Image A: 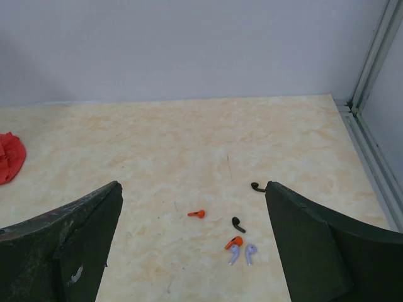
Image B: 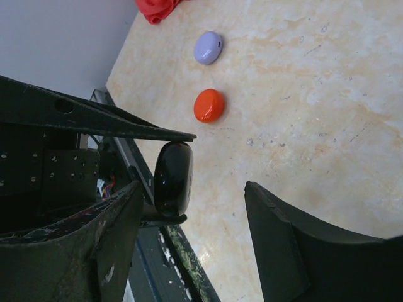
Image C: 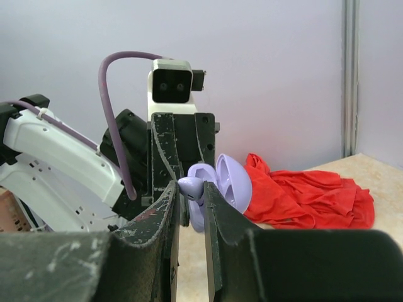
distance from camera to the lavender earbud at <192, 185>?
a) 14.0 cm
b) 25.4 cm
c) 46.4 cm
a) 14.0 cm
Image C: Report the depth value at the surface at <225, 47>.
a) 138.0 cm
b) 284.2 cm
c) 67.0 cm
c) 67.0 cm
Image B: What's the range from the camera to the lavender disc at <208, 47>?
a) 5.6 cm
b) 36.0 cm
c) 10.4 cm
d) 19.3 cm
b) 36.0 cm
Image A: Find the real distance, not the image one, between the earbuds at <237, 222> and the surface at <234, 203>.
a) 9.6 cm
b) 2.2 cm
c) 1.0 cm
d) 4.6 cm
d) 4.6 cm
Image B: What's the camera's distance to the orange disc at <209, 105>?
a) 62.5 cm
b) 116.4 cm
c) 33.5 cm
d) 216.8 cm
c) 33.5 cm
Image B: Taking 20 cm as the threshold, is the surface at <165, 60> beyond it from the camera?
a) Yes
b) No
a) Yes
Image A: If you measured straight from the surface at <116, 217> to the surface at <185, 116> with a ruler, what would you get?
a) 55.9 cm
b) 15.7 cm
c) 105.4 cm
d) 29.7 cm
a) 55.9 cm
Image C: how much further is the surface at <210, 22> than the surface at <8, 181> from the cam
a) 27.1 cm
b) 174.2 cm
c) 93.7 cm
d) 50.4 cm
a) 27.1 cm
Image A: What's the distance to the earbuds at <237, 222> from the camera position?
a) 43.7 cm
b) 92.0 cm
a) 43.7 cm
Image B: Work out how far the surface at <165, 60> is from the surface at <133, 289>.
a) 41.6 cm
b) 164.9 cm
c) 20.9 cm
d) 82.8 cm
a) 41.6 cm
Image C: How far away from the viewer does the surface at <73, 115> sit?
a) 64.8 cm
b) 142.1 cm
a) 64.8 cm
